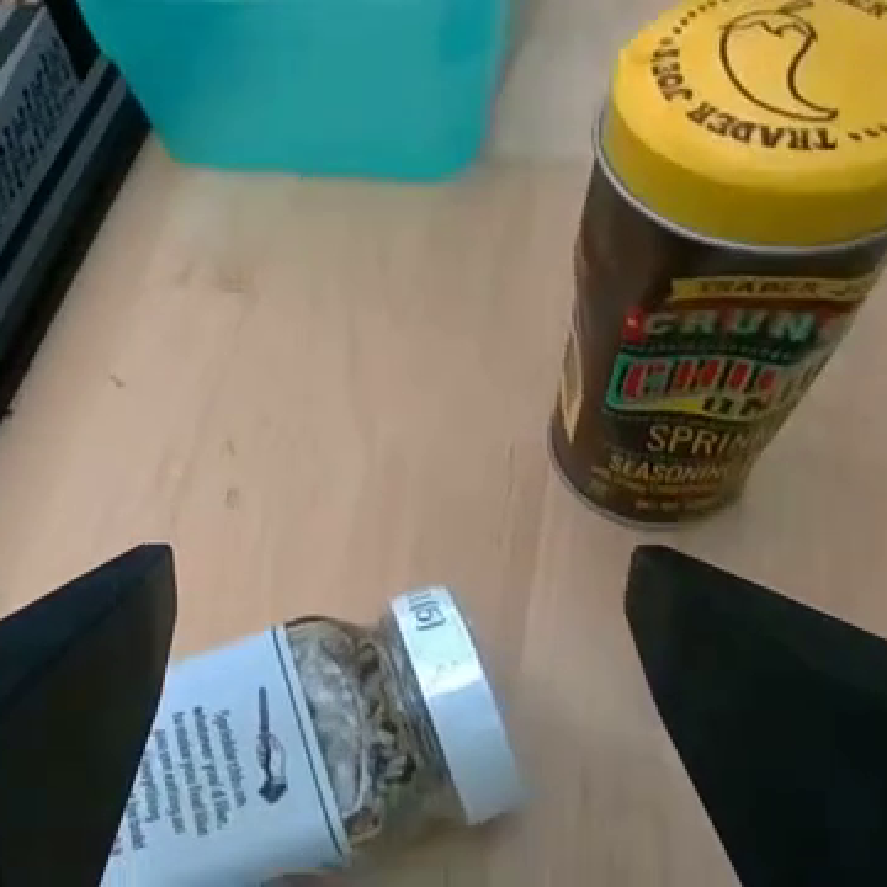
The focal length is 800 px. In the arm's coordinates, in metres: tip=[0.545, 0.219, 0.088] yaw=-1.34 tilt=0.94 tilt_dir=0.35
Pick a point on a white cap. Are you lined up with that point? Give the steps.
White cap: at (457, 708)
Where the gripper would land if lowered vertically: (421, 675)
Offset right in the picture ≈ 0.005 m
Offset up in the picture ≈ -0.005 m
Picture right, in the arm's axes = (cos(yaw), sin(yaw)) = (cos(-1.34), sin(-1.34)) = (0.229, -0.973)
Picture up, in the arm's axes = (-sin(yaw), cos(yaw)) = (0.973, 0.229)
Move = offset right × picture right + offset up × picture up = 0.005 × (0.229, -0.973) + (-0.005) × (0.973, 0.229) = (-0.004, -0.006) m
New position = tip + move = (0.545, 0.219) + (-0.004, -0.006) = (0.541, 0.213) m
Distance to move = √((-0.004)² + (-0.006)²) = 0.007 m
Lined up (within 0.02 m)? 0.007 < 0.02, so yes
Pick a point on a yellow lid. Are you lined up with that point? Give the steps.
Yellow lid: at (787, 153)
Where the gripper would land if lowered vertically: (421, 675)
Offset right in the picture ≈ 0.055 m
Offset up in the picture ≈ 0.047 m
Picture right, in the arm's axes = (cos(yaw), sin(yaw)) = (cos(-1.34), sin(-1.34)) = (0.229, -0.973)
Picture up, in the arm's axes = (-sin(yaw), cos(yaw)) = (0.973, 0.229)
Move = offset right × picture right + offset up × picture up = 0.055 × (0.229, -0.973) + 0.047 × (0.973, 0.229) = (0.058, -0.043) m
New position = tip + move = (0.545, 0.219) + (0.058, -0.043) = (0.603, 0.176) m
Distance to move = √(0.058² + (-0.043)²) = 0.072 m
Lined up (within 0.02 m)? 0.072 ≥ 0.02, so no
